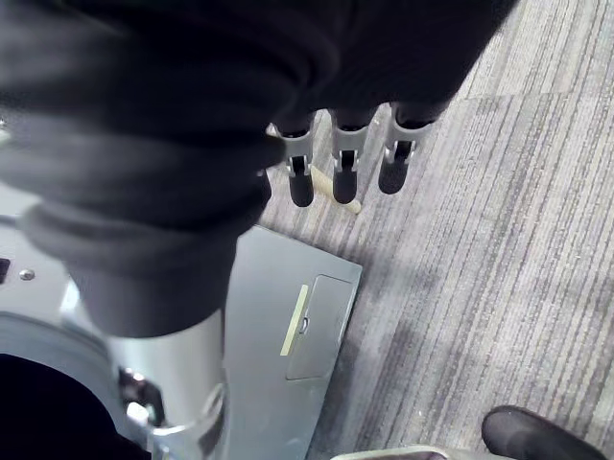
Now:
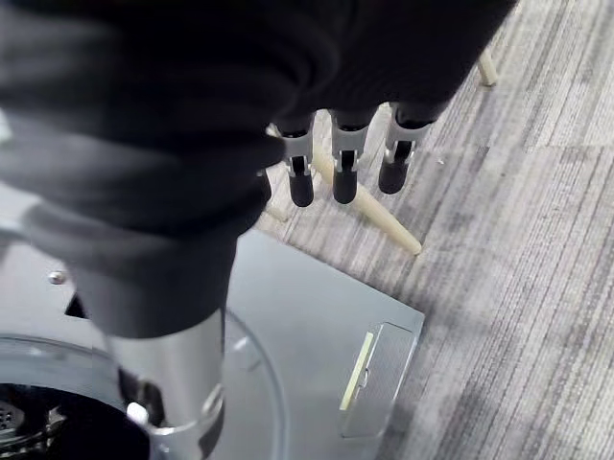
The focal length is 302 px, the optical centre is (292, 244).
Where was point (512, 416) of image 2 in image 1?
[435, 345]
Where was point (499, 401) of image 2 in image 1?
[424, 333]
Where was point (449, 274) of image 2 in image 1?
[384, 228]
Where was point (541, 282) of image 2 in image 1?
[458, 226]
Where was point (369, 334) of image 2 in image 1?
[305, 286]
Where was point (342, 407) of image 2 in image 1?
[282, 353]
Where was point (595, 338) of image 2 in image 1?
[500, 270]
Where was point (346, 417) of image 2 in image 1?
[289, 361]
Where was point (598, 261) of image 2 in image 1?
[504, 202]
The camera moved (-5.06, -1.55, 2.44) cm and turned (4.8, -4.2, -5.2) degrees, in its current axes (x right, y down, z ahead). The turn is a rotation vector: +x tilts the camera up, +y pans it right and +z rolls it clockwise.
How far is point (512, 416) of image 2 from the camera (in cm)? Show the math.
In image 1: (435, 345)
Lens distortion: small
Without the rotation = (435, 345) rotated by (-4.8, 4.2, 5.2) degrees = (457, 393)
Parallax in x = 457 − 512 = -55 px
Pixels from centre = 457 − 292 = 165 px
Depth = (focal length × move right − pixels from centre × move ahead) ÷ parallax = (302 × (-5.06) − 165 × 2.44) ÷ (-55) = (-1528.12 − 402.6) ÷ (-55) = -1930.72 ÷ (-55) = 35.1 cm
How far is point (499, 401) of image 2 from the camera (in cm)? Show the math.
In image 1: (424, 333)
Lens distortion: small
Without the rotation = (424, 333) rotated by (-4.8, 4.2, 5.2) degrees = (445, 379)
Parallax in x = 445 − 499 = -54 px
Pixels from centre = 445 − 292 = 153 px
Depth = (focal length × move right − pixels from centre × move ahead) ÷ parallax = (302 × (-5.06) − 153 × 2.44) ÷ (-54) = (-1528.12 − 373.32) ÷ (-54) = -1901.44 ÷ (-54) = 35.2 cm
